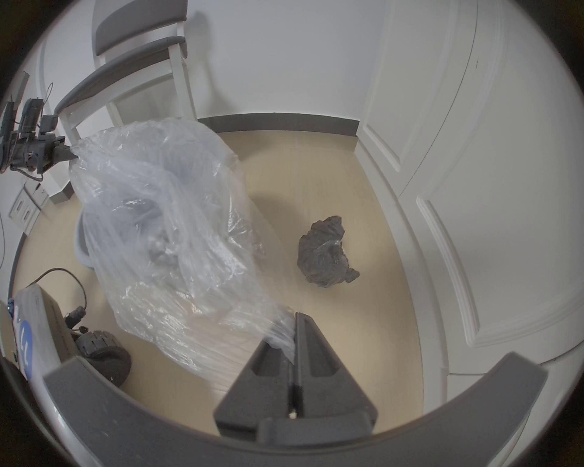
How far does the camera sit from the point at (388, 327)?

Close to 270mm.

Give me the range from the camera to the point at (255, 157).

About 578mm from the camera.

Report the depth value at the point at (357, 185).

Its depth is about 513mm.

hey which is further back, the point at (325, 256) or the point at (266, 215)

The point at (266, 215), it's more distant.

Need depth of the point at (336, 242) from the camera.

Somewhere near 201mm.

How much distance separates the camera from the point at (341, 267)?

It's 201mm away.

